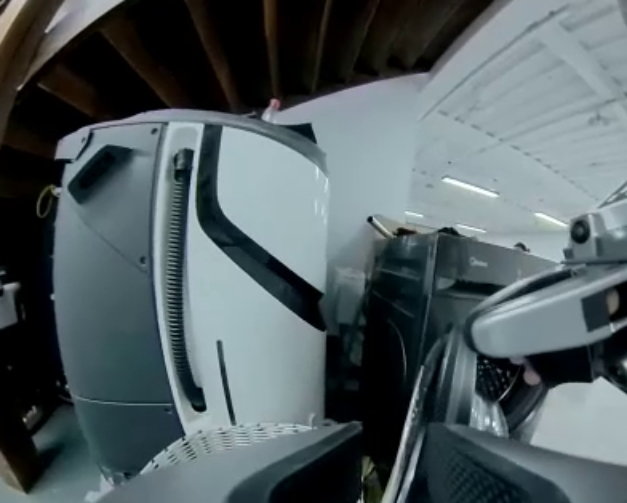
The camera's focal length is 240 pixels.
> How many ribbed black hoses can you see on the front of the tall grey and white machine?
Just one
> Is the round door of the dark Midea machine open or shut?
It's open
> Identify the one closer to the camera: point [239, 271] or point [443, 117].
point [239, 271]
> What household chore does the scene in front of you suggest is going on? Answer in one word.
Laundry
> What distance separates point [475, 92] from point [290, 170] (inches)? Number only.
101.2
